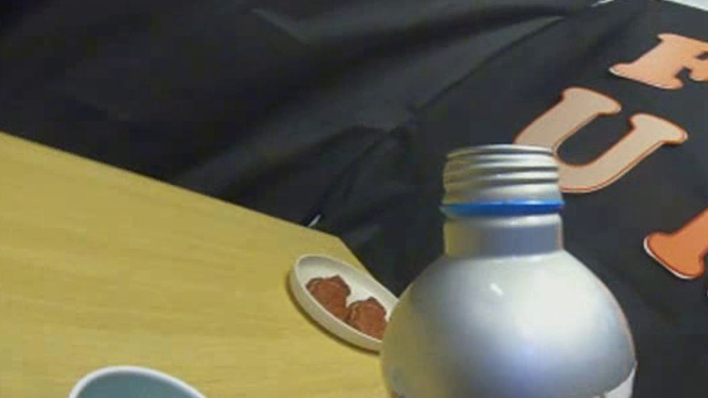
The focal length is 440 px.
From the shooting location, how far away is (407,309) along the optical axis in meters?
0.102

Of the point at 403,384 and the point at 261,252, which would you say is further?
the point at 261,252

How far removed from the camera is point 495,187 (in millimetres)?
94

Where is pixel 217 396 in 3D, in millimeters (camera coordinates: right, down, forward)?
(-122, 167, 309)

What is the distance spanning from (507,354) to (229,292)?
1.389 feet

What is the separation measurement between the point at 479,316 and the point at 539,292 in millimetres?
15

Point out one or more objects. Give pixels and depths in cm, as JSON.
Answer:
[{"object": "bottle", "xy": [507, 388], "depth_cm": 7.7}]

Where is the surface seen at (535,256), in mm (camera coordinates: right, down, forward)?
(41, 14, 92)

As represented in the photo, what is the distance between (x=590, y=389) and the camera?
75 mm

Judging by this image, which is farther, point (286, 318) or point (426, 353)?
point (286, 318)

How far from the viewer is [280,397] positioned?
34.7cm

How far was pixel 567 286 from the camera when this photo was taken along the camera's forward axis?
8.7 centimetres

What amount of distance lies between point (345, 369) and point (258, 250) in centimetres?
22.7

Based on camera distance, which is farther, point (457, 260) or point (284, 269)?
point (284, 269)

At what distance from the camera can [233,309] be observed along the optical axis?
1.433 feet

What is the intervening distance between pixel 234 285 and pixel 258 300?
34 millimetres

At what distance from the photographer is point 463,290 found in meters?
0.092

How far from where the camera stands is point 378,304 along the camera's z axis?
631 mm
